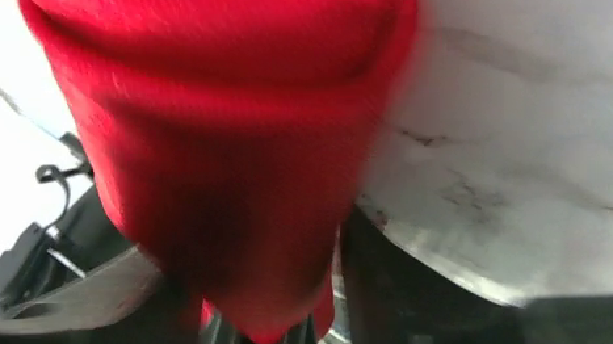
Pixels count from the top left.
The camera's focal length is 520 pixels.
For alignment with the cloth near column 221, row 19, what lateral step should the arm take (cm)? Number only. Use signs: + is right.
-0.3
